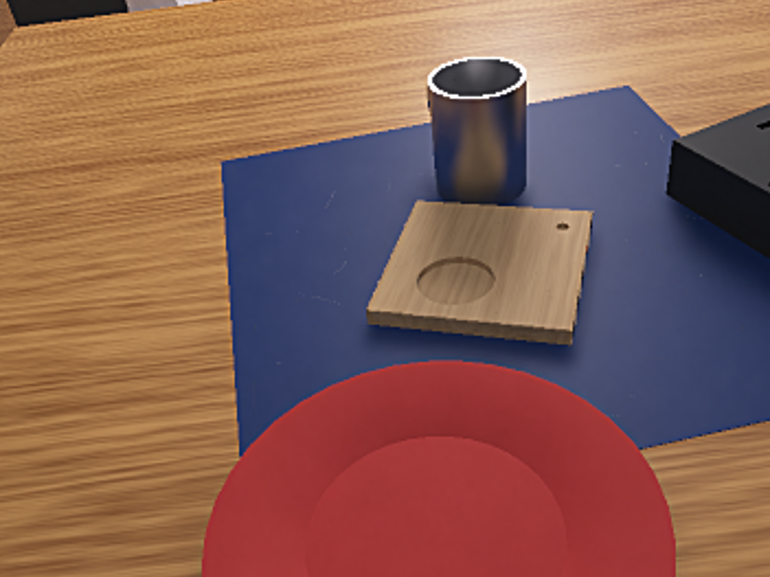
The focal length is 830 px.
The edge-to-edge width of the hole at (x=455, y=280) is 0.05 metres.
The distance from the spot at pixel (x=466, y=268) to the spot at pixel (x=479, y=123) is 0.10 metres.
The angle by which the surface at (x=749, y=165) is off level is 1 degree.
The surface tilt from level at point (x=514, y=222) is 0 degrees.
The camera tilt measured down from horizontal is 38 degrees.
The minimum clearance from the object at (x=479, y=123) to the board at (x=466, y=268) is 0.01 metres.
